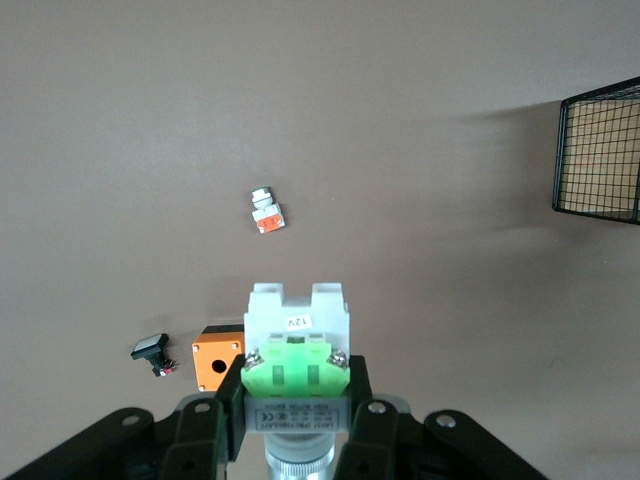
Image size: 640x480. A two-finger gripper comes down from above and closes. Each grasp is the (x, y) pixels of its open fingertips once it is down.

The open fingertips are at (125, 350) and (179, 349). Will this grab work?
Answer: Yes

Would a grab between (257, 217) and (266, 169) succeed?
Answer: No

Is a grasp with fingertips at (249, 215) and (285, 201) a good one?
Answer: Yes

